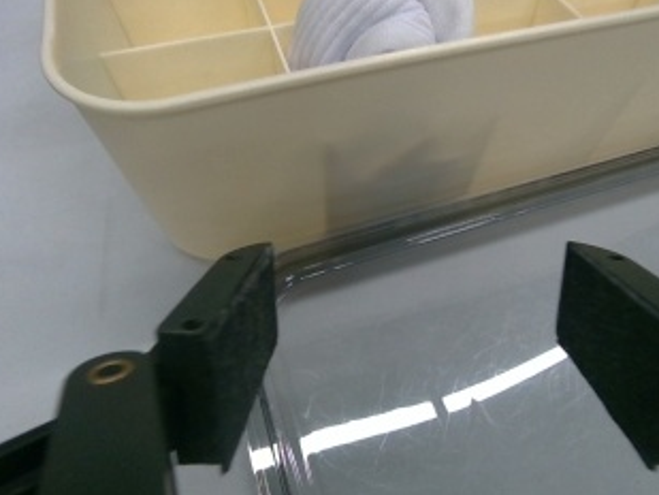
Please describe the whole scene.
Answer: Two dark gripper fingers reach in from the sides above a clear, shiny plastic tray or lid with scratches and bright reflections. Behind it is a cream plastic box with dividers, and a pale, rolled-up piece of fabric sits in one of its compartments. Everything rests on a light-colored surface.
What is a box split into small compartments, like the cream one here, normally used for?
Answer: Keeping small items sorted and organized.
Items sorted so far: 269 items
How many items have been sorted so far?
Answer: So far, 269 items have been sorted.
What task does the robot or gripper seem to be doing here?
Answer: It seems to be sorting rolled-up cloth items into a divided storage box.
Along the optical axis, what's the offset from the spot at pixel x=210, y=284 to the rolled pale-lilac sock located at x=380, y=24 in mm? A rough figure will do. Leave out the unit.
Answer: 64
